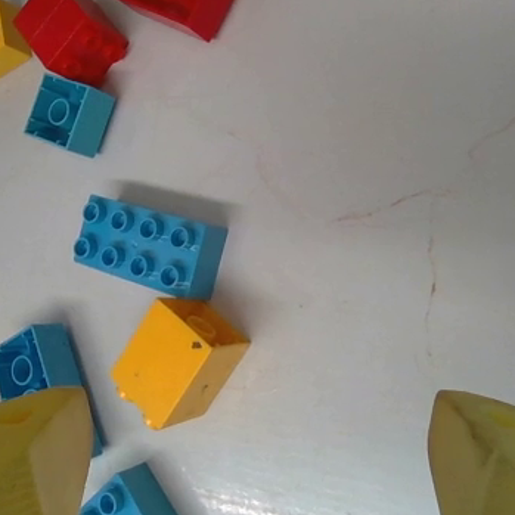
### If you had to point to where the blue lego near 168,254 isn't, would you point right or left of centre?
(A) right
(B) left
(A)

### Would the blue lego near 168,254 mostly fit inside a crop of the image's left half?
(A) yes
(B) no
(A)

